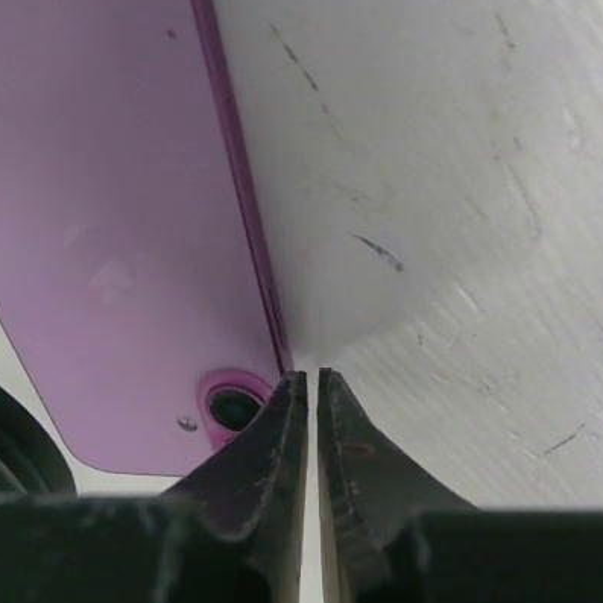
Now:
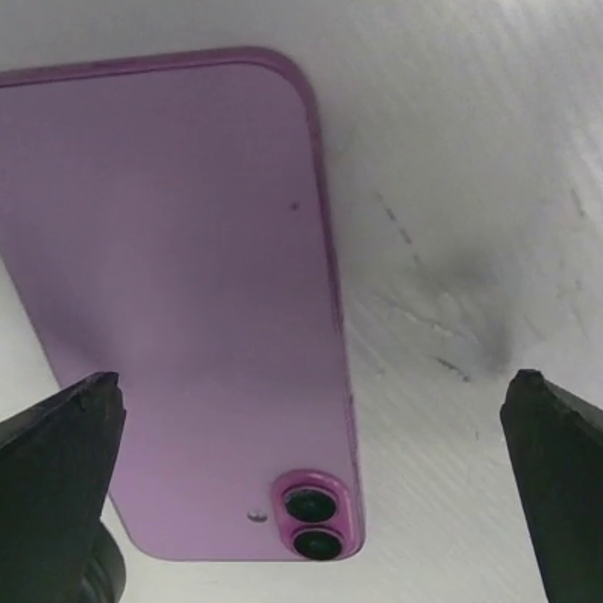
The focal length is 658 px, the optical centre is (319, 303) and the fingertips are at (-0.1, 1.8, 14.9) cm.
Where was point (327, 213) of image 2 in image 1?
[214, 44]
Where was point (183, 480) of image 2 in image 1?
[107, 381]
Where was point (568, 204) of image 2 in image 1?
[494, 34]
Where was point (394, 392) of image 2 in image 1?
[320, 281]
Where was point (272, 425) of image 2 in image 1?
[187, 316]
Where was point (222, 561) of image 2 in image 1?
[159, 475]
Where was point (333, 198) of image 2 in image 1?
[225, 33]
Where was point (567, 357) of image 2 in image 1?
[511, 240]
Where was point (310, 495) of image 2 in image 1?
[234, 398]
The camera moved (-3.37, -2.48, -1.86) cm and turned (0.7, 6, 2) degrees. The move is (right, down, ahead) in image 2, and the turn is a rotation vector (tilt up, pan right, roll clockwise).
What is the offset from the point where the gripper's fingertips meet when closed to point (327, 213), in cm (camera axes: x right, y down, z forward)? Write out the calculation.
In image 1: (214, 44)
Lens distortion: small
Corrected for the turn = (214, 44) rotated by (-0.7, -6, -2) degrees = (133, 52)
Parallax in x = 133 - 327 = -194 px
Pixels from centre = 133 - 319 = -186 px
Depth = (focal length · move right - pixels from centre · move ahead) / parallax = (658 · (-3.37) - (-186) · (-1.86)) / (-194) = (-2217.46 - 345.96) / (-194) = -2563.42 / (-194) = 13.2 cm
Right of the camera = (x - centre x) · depth / focal length = (327 - 319) · 13.2 / 658 = 0.2 cm
Down from the camera = (y - centre y) · depth / focal length = (213 - 303) · 13.2 / 658 = -1.8 cm
Offset = (right, down, depth) - fingertips = (0.2, -1.8, 13.2) - (-0.1, 1.8, 14.9) = (0.3, -3.6, -1.7) cm
Would the fingertips close on that exact spot? no
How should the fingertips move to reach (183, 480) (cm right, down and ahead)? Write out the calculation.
In image 1: (107, 381)
Lens distortion: small
Corrected for the turn = (107, 381) rotated by (-0.7, -6, -2) degrees = (31, 401)
Parallax in x = 31 - 183 = -152 px
Pixels from centre = 31 - 319 = -288 px
Depth = (focal length · move right - pixels from centre · move ahead) / parallax = (658 · (-3.37) - (-288) · (-1.86)) / (-152) = (-2217.46 - 535.68) / (-152) = -2753.14 / (-152) = 18.1 cm
Right of the camera = (x - centre x) · depth / focal length = (183 - 319) · 18.1 / 658 = -3.7 cm
Down from the camera = (y - centre y) · depth / focal length = (480 - 303) · 18.1 / 658 = 4.9 cm
Offset = (right, down, depth) - fingertips = (-3.7, 4.9, 18.1) - (-0.1, 1.8, 14.9) = (-3.6, 3.1, 3.2) cm
Would the fingertips close on that exact spot? no
